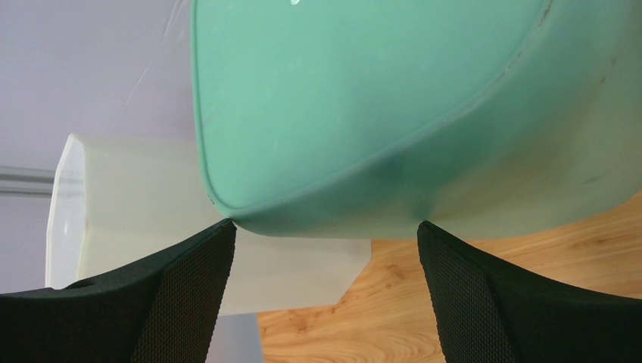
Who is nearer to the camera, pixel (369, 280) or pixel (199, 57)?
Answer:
Pixel (199, 57).
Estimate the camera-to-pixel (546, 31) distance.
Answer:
Roughly 3.0 inches.
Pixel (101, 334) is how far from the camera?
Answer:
Roughly 2.4 inches.
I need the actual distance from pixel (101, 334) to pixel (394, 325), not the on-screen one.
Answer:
Roughly 14.1 inches.
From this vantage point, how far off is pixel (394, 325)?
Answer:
Roughly 14.6 inches.
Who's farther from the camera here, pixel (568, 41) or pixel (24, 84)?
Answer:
Pixel (24, 84).
